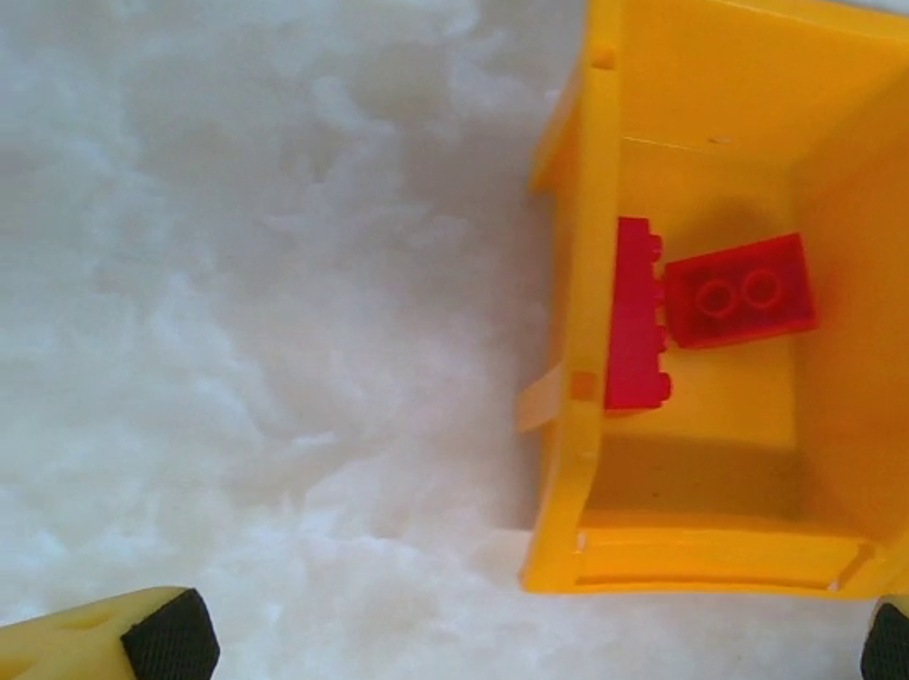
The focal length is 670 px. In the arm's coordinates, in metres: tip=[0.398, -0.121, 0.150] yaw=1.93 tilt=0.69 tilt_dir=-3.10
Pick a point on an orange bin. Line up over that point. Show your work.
Orange bin: at (738, 114)
Spot straight below the gripper: (436, 560)
Offset right in the picture ~ 0.102 m
Offset up in the picture ~ 0.159 m
Picture right, in the arm's axes = (cos(yaw), sin(yaw)) = (cos(1.93), sin(1.93)) = (-0.352, 0.936)
Picture up, in the arm's axes = (-sin(yaw), cos(yaw)) = (-0.936, -0.352)
Move = offset right * picture right + offset up * picture up = 0.102 * (-0.352, 0.936) + 0.159 * (-0.936, -0.352) = (-0.185, 0.040) m
Target = tip + move = (0.398, -0.121) + (-0.185, 0.040) = (0.213, -0.081) m
Length of the move = sqrt((-0.185)**2 + 0.040**2) = 0.189 m
Lined up to begin with (within 0.02 m)? 0.189 >= 0.02, so no
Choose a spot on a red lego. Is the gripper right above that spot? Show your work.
Red lego: at (738, 293)
Spot straight below the gripper: (436, 560)
Offset right in the picture ~ 0.101 m
Offset up in the picture ~ 0.093 m
Picture right, in the arm's axes = (cos(yaw), sin(yaw)) = (cos(1.93), sin(1.93)) = (-0.352, 0.936)
Picture up, in the arm's axes = (-sin(yaw), cos(yaw)) = (-0.936, -0.352)
Move = offset right * picture right + offset up * picture up = 0.101 * (-0.352, 0.936) + 0.093 * (-0.936, -0.352) = (-0.123, 0.062) m
Target = tip + move = (0.398, -0.121) + (-0.123, 0.062) = (0.275, -0.059) m
Length of the move = sqrt((-0.123)**2 + 0.062**2) = 0.138 m
Lined up (within 0.02 m)? 0.138 >= 0.02, so no
